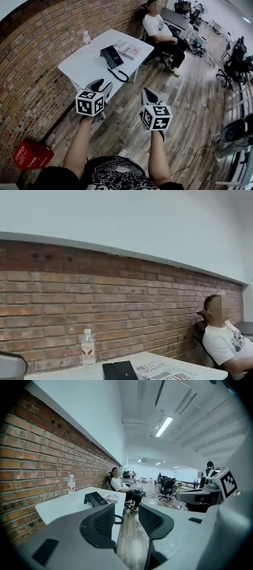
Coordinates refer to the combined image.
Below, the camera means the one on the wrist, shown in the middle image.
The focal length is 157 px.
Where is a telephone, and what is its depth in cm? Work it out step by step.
Location: (120, 373)
Endpoints: (103, 371), (134, 371)
Apparent size = 134 - 103 = 31 px
Real size ≈ 12.1 cm
Depth = focal length * real size / apparent size = 157 * 12.1 / 31 = 61.3 cm
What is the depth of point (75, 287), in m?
0.892
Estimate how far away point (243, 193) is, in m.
2.044
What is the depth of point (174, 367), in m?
0.686
